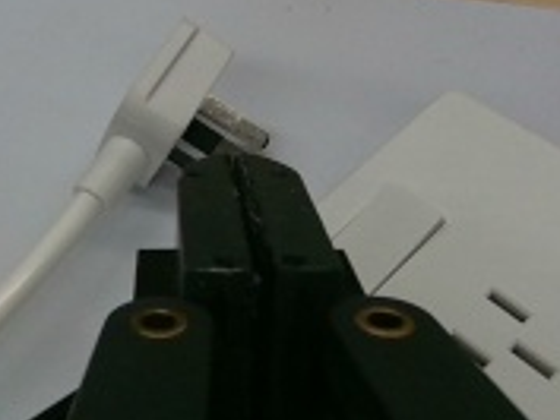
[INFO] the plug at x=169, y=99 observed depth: 16cm
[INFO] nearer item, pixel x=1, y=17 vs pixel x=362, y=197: Pixel x=362, y=197
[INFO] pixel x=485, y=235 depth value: 15cm
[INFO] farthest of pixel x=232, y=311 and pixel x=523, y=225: Pixel x=523, y=225
